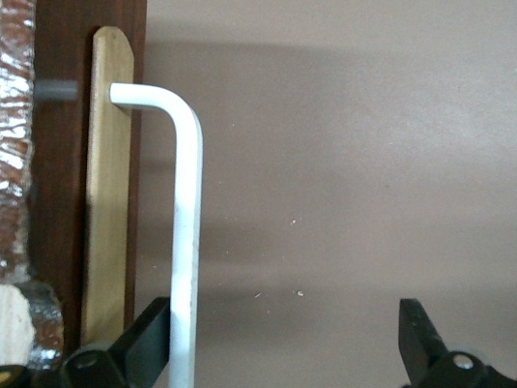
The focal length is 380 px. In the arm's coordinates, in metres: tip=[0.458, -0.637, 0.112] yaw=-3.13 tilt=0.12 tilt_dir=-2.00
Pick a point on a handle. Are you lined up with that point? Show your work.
Handle: pixel (183, 230)
Spot straight below the gripper: (291, 260)
Gap right in the picture ≈ -0.035 m
Gap up in the picture ≈ 0.043 m
Picture right, in the arm's axes = (cos(yaw), sin(yaw)) = (cos(-3.13), sin(-3.13)) = (-1.000, -0.012)
Picture up, in the arm's axes = (-sin(yaw), cos(yaw)) = (0.012, -1.000)
Move = gap right × picture right + gap up × picture up = -0.035 × (-1.000, -0.012) + 0.043 × (0.012, -1.000) = (0.036, -0.043) m
Target = tip + move = (0.458, -0.637) + (0.036, -0.043) = (0.494, -0.680) m
Distance to move = √(0.036² + (-0.043)²) = 0.056 m
Lined up (within 0.02 m)? 0.056 ≥ 0.02, so no
